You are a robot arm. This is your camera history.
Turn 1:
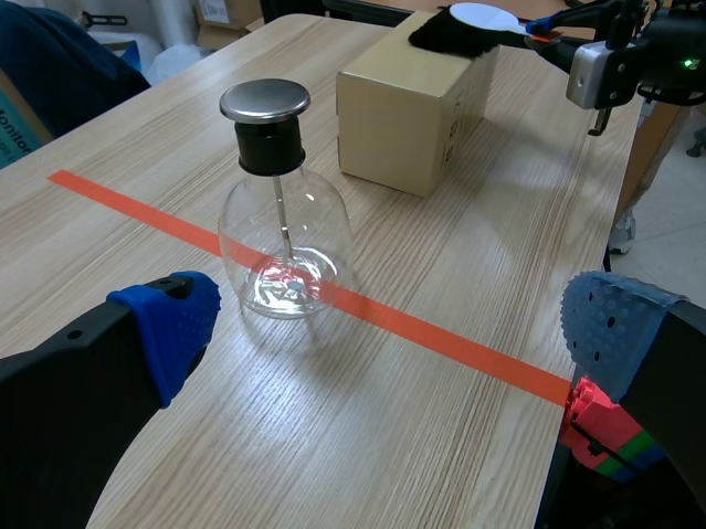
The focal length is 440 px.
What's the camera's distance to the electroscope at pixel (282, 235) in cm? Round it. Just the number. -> 28
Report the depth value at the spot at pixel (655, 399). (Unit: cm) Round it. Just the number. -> 8
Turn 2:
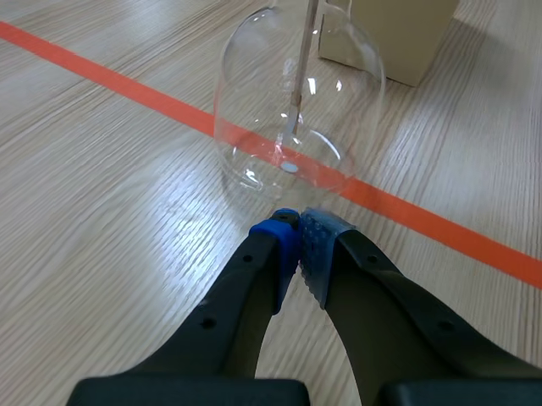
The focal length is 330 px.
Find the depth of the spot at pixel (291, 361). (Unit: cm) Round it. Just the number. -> 15
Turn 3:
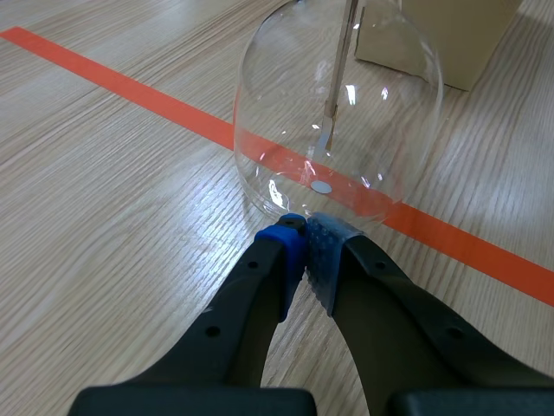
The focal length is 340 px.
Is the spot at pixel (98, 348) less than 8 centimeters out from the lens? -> No
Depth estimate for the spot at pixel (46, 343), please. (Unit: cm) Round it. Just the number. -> 14
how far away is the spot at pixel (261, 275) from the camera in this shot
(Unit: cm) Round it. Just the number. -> 10
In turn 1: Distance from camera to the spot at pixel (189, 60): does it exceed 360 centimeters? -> No
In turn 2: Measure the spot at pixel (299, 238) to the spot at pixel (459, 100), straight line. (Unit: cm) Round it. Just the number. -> 24
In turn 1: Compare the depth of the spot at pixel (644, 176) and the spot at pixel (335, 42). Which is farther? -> spot at pixel (644, 176)
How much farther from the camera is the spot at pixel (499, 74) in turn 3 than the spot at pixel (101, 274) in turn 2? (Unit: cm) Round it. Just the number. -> 10
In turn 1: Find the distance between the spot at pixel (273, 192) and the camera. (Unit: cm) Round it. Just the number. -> 27
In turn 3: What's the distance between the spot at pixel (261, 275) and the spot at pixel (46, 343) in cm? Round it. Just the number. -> 11
